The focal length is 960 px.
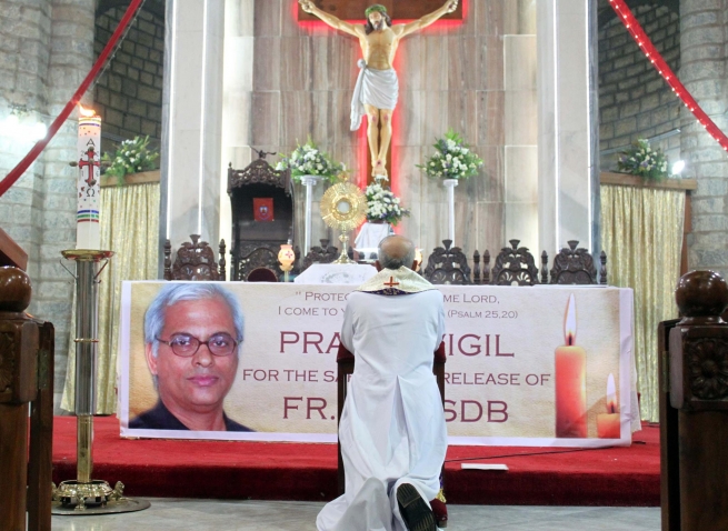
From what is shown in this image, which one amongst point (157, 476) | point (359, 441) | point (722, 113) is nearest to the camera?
point (359, 441)

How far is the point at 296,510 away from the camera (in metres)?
4.40

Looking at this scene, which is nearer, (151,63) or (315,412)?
(315,412)

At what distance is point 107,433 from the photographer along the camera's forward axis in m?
6.24

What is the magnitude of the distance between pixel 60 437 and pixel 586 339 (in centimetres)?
328

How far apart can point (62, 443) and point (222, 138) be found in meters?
5.37

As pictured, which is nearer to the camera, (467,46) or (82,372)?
(82,372)

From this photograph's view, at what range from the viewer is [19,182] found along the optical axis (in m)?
9.90

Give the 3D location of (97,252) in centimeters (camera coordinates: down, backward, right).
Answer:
(-6, -418, -116)

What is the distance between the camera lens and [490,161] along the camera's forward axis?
1034 centimetres

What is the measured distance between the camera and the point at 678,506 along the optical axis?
8.26ft

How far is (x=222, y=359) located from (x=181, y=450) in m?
0.61

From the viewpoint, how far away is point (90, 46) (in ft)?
35.5

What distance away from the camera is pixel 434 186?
33.9 feet

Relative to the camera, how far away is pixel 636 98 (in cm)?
1326

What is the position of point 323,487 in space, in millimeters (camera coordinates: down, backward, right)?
(1083, -4691, -195)

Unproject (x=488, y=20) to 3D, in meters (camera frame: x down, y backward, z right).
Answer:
(-2.68, -10.52, 1.36)

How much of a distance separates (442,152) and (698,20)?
3.30 metres

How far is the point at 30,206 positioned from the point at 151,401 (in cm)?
503

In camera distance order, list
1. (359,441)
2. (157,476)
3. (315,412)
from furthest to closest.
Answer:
(315,412), (157,476), (359,441)

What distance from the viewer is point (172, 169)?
31.3 ft

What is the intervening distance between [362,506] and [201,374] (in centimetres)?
219

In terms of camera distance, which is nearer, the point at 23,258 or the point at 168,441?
the point at 23,258
